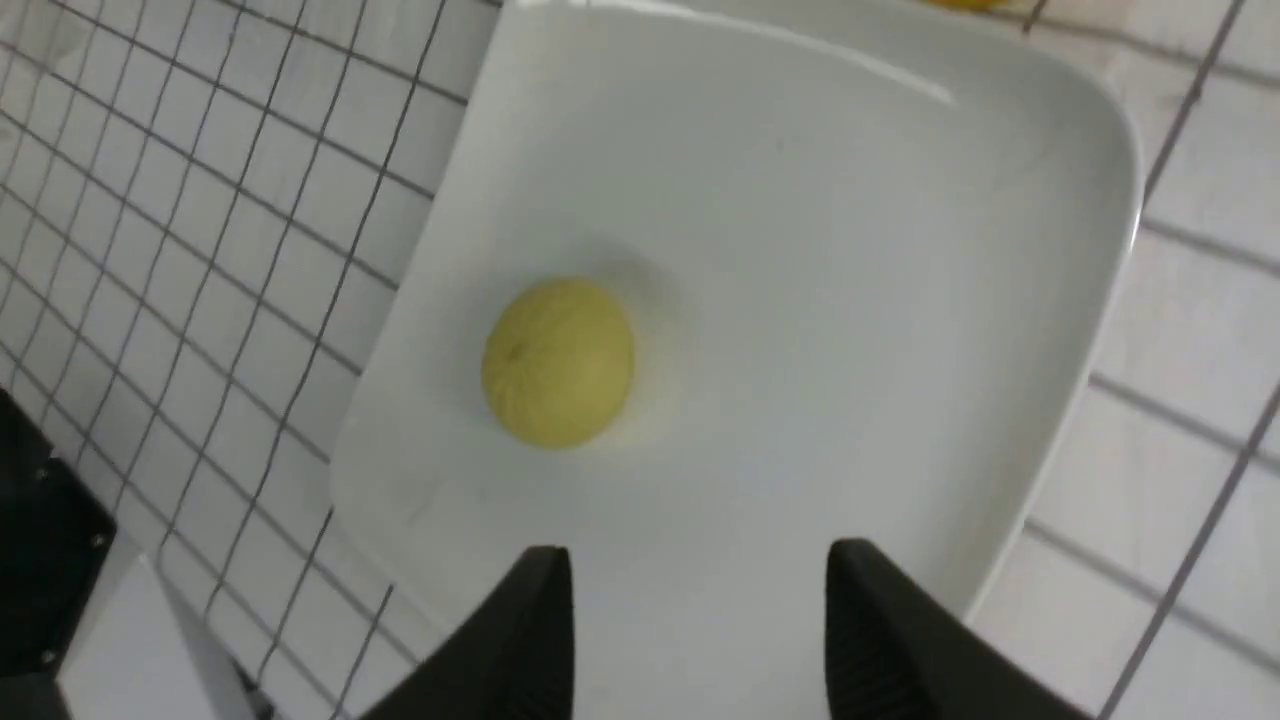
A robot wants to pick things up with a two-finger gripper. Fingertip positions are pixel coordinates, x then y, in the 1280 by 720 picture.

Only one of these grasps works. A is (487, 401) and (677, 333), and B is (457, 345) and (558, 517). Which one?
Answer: A

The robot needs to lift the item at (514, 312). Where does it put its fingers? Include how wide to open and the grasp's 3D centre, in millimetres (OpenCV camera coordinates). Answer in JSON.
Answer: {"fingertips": [[531, 268], [608, 486]], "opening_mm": 87, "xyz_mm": [-32, -2, 316]}

